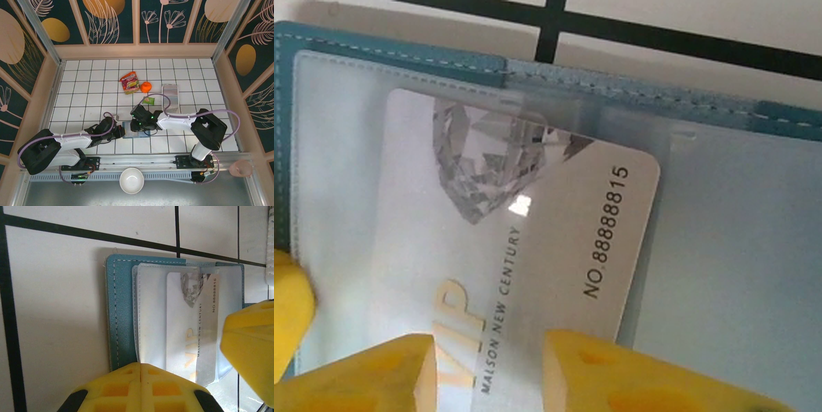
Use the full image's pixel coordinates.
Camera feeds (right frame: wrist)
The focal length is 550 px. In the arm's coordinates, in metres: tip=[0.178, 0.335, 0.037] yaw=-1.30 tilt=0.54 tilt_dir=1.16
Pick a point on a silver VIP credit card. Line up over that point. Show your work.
Silver VIP credit card: pixel (516, 224)
Going straight down, the gripper lands at: (521, 324)
Offset right in the picture ~ 0.000 m
Offset up in the picture ~ 0.021 m
Picture right, in the arm's axes = (cos(yaw), sin(yaw)) = (cos(-1.30), sin(-1.30)) = (0.267, -0.964)
Picture up, in the arm's axes = (-sin(yaw), cos(yaw)) = (0.964, 0.267)
Move = offset right * picture right + offset up * picture up = 0.000 * (0.267, -0.964) + 0.021 * (0.964, 0.267) = (0.020, 0.006) m
New position = tip + move = (0.178, 0.335) + (0.020, 0.006) = (0.198, 0.341) m
Distance to move = sqrt(0.020**2 + 0.006**2) = 0.021 m
Lined up before moving (within 0.02 m)? 0.021 >= 0.02, so no
